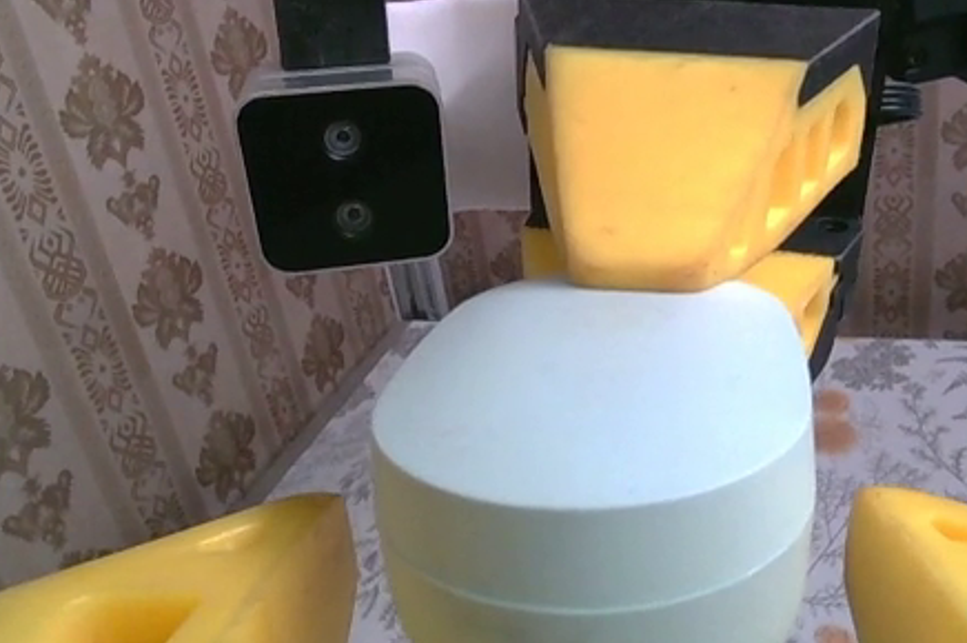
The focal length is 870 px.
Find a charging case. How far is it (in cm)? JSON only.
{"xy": [597, 455], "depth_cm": 6.6}
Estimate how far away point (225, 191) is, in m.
0.653
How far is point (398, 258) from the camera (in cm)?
18.4
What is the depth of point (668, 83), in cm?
10.9
